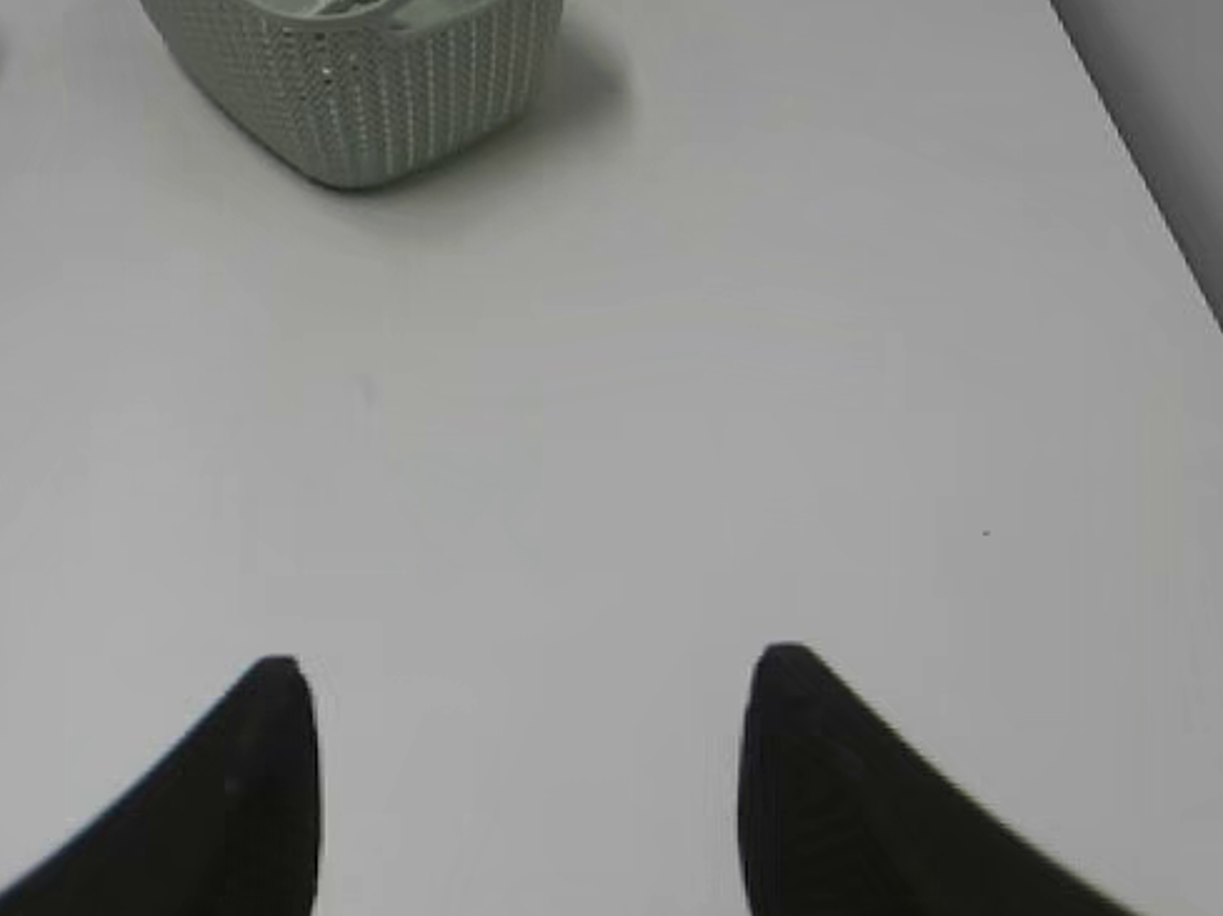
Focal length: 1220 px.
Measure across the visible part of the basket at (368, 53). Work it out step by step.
Actual size ≈ 16.2 cm
Edge pixels: (178, 61), (546, 61)
Apparent size = 546 - 178 = 368 px
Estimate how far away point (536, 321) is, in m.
0.480
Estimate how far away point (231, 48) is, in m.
0.486
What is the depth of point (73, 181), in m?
0.532
